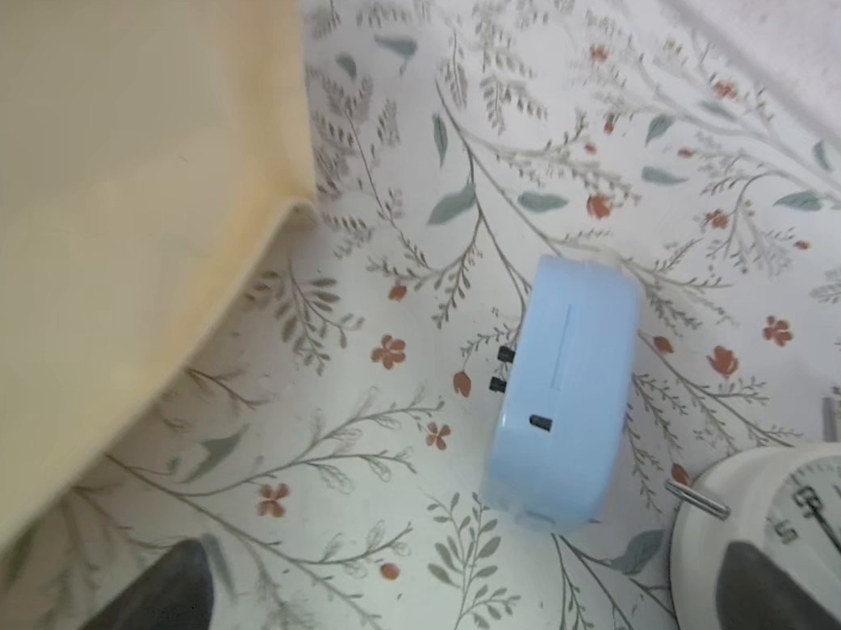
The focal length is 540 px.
what sideways move puts the gripper in line with the alarm clock at pixel (835, 508)? [cm] Positive means right.
+14.6
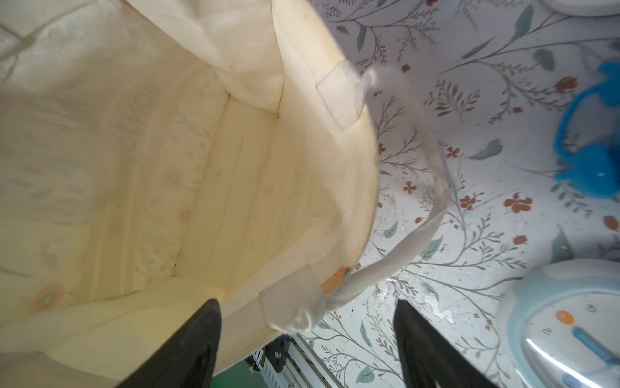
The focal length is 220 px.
what sideways move puts the gripper in line with the white alarm clock at pixel (558, 314)? [cm] Count right as positive.
+19.4
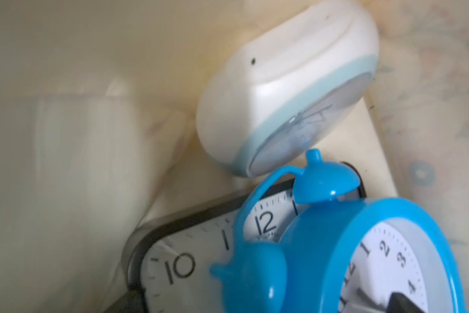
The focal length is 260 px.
what sideways move puts the gripper in line with the bright blue twin-bell clock at pixel (391, 236)? [cm] Use signs: + is right.
+6.7
